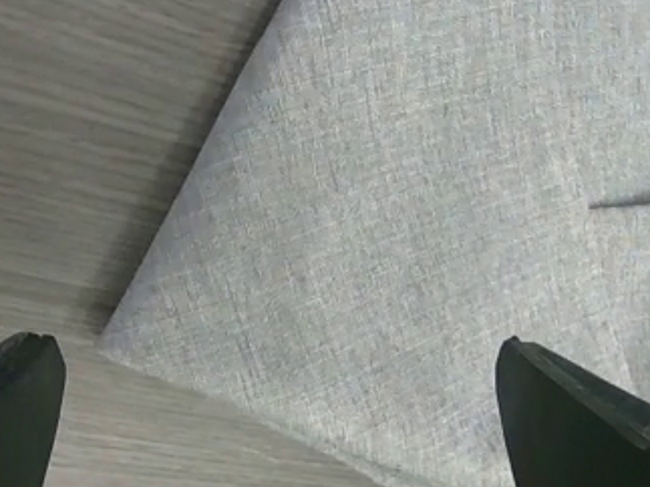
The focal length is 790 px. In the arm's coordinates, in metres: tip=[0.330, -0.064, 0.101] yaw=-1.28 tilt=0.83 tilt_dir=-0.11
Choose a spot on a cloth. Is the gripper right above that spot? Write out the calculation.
Cloth: pixel (532, 109)
Spot straight below the gripper: (162, 289)
Gap right in the picture ≈ 0.127 m
Gap up in the picture ≈ 0.055 m
Picture right, in the arm's axes = (cos(yaw), sin(yaw)) = (cos(-1.28), sin(-1.28)) = (0.287, -0.958)
Picture up, in the arm's axes = (-sin(yaw), cos(yaw)) = (0.958, 0.287)
Move = gap right × picture right + gap up × picture up = 0.127 × (0.287, -0.958) + 0.055 × (0.958, 0.287) = (0.089, -0.106) m
Goal = tip + move = (0.330, -0.064) + (0.089, -0.106) = (0.419, -0.170) m
Length of the move = √(0.089² + (-0.106)²) = 0.138 m
Lined up (within 0.02 m)? 0.138 ≥ 0.02, so no
